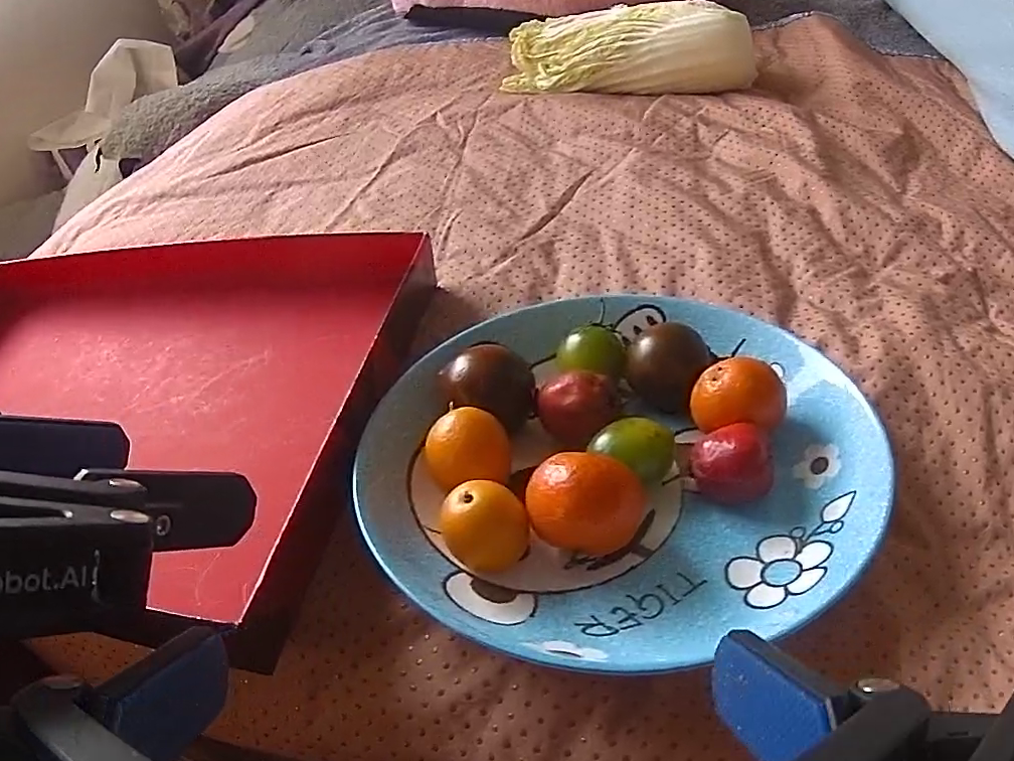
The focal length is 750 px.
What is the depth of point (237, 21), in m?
1.30
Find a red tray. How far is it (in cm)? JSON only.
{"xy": [234, 354], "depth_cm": 38.4}
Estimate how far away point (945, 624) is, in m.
0.22
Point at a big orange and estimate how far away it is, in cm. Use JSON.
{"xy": [586, 499], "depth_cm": 24.7}
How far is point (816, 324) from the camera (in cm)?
32.5
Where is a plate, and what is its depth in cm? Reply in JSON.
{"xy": [704, 568], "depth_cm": 25.7}
